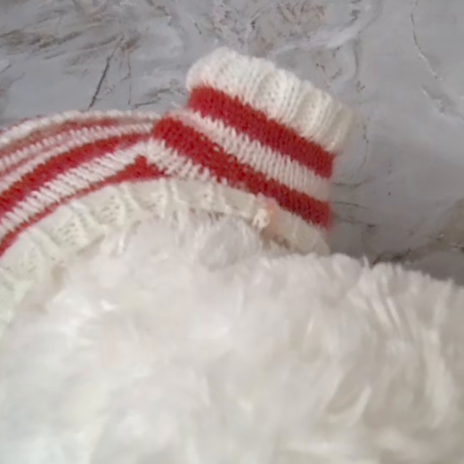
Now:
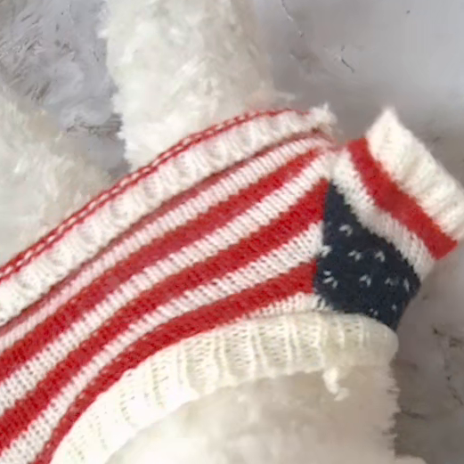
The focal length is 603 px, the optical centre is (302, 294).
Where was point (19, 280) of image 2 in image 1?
moved
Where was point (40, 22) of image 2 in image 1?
out of view
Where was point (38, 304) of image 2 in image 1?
moved
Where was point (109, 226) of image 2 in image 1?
moved
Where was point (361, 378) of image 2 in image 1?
moved
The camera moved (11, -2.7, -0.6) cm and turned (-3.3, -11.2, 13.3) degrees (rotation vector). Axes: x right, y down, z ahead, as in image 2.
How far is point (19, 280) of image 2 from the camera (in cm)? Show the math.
Match in image 1: it moved, so can't triangulate
Depth by eye ≈ 19.1 cm
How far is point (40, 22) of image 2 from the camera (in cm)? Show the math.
Match in image 1: out of view, so can't triangulate
Depth by eye ≈ 46.4 cm
